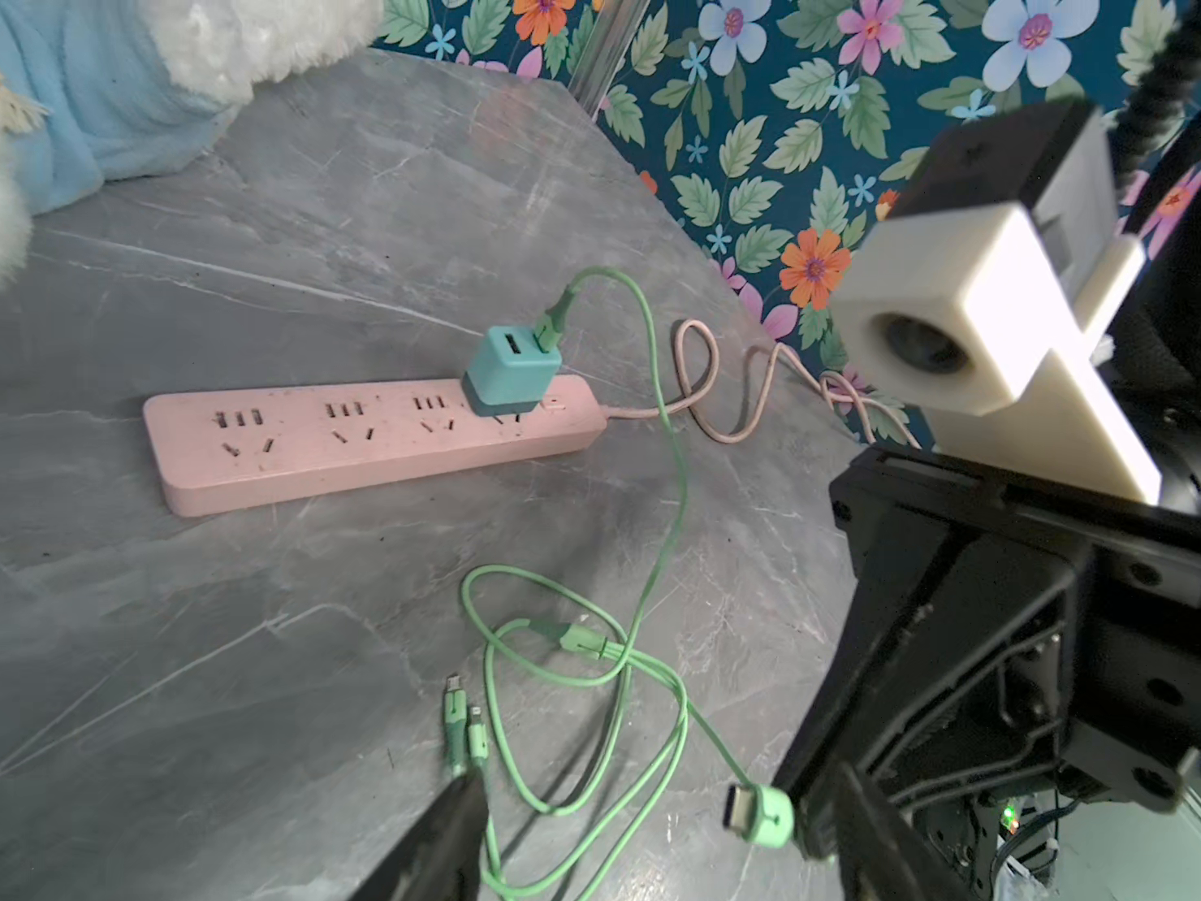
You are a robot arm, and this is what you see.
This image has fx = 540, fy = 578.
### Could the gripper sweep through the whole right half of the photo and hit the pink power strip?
no

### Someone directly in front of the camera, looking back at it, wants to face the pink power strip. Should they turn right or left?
right

